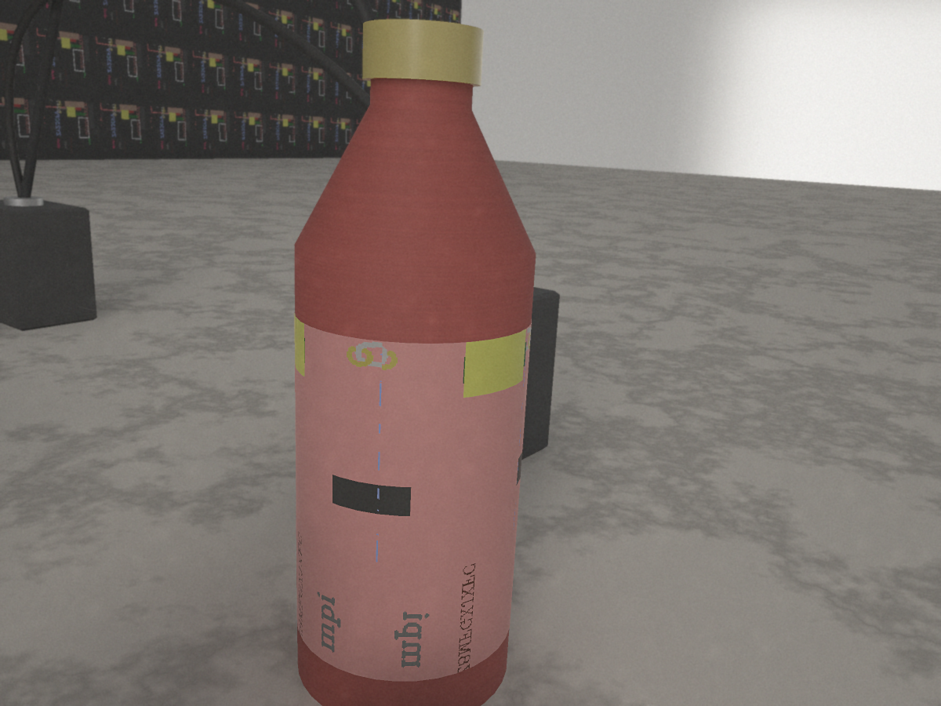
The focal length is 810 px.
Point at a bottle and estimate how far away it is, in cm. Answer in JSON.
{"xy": [410, 390], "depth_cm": 19.3}
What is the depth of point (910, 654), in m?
0.262
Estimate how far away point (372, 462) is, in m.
0.199
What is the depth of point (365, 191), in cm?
19.2
